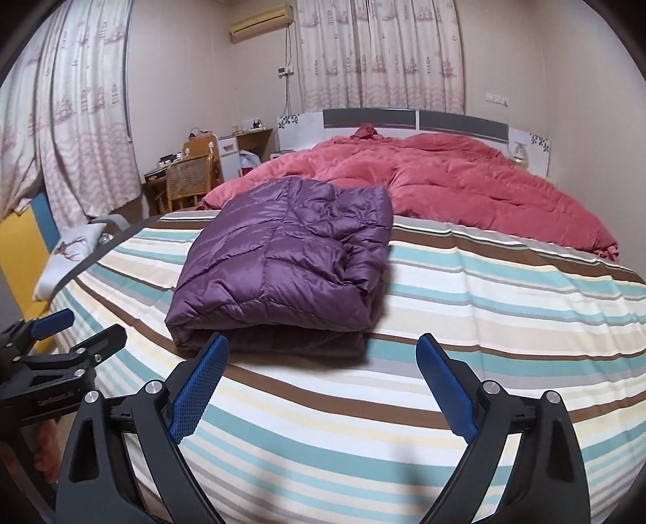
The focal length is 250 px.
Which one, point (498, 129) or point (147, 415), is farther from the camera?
point (498, 129)

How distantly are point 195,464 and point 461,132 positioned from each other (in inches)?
101.71

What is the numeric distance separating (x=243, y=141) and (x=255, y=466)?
2702mm

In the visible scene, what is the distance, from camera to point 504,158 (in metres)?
1.420

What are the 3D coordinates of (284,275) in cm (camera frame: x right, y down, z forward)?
(-3.5, 0.4, 22.5)

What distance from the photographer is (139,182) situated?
4.956ft

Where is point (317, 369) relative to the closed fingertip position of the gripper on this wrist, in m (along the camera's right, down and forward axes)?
(-0.006, 0.059, 0.097)

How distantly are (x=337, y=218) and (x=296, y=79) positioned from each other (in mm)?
2650

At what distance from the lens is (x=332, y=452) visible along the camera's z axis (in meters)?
0.158

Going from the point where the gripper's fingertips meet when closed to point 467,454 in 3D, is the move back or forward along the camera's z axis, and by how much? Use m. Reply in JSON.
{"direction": "back", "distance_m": 0.087}

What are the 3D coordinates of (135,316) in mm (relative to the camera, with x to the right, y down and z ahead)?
(-297, 72, 306)

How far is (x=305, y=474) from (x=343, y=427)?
0.052 m

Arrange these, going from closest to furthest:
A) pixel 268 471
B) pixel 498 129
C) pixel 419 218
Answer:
pixel 268 471 < pixel 419 218 < pixel 498 129

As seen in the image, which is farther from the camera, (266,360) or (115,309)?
(115,309)

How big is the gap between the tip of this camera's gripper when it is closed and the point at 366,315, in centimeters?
10.7

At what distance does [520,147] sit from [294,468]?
2.708 metres

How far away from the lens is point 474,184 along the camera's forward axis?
2.419 feet

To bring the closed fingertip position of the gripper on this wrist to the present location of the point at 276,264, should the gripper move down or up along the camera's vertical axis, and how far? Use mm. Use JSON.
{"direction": "up", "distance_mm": 42}

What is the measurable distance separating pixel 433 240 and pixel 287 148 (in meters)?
2.448

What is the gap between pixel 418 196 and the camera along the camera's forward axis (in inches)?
25.46

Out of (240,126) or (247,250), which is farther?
(240,126)

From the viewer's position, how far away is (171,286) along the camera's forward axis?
1.181 feet

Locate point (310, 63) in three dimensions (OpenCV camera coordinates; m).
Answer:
(-0.130, -2.117, 1.878)

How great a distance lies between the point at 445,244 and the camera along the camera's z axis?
1.316ft

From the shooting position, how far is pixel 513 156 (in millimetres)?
1641

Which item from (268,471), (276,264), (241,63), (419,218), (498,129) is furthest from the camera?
(241,63)

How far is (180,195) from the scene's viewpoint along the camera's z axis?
1409 millimetres
